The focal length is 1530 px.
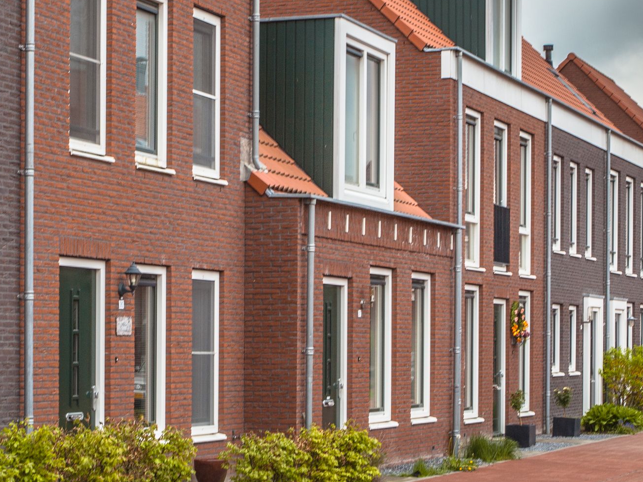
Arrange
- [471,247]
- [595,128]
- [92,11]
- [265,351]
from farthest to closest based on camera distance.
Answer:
[595,128] > [471,247] > [265,351] > [92,11]

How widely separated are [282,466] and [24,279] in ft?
11.8

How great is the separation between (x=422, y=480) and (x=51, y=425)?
7.08 metres

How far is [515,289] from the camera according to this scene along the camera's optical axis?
91.2 ft

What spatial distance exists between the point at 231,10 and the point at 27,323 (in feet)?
19.4

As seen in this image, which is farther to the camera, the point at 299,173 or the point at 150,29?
the point at 299,173

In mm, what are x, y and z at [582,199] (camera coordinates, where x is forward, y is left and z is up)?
(32297, -5400, 869)

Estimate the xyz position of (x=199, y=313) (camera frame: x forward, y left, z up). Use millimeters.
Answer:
(17764, 1414, -845)

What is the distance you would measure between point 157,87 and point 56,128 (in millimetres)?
2436

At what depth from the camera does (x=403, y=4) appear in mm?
26180

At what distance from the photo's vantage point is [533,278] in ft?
94.5

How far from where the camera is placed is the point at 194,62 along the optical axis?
17.7 metres

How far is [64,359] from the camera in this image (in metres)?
14.7

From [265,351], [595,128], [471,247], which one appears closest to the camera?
[265,351]

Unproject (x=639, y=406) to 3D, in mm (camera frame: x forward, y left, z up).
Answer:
(32793, -6647, -3476)

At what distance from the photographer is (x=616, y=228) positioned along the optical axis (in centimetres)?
3540

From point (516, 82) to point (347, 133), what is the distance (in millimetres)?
7107

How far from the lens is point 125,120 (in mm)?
15755

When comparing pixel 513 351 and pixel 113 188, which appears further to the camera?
pixel 513 351

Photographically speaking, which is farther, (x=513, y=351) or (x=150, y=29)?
(x=513, y=351)

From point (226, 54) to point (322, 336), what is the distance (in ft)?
12.0

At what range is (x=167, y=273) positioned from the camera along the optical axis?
16.7 metres

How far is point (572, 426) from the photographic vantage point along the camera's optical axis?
2894 centimetres
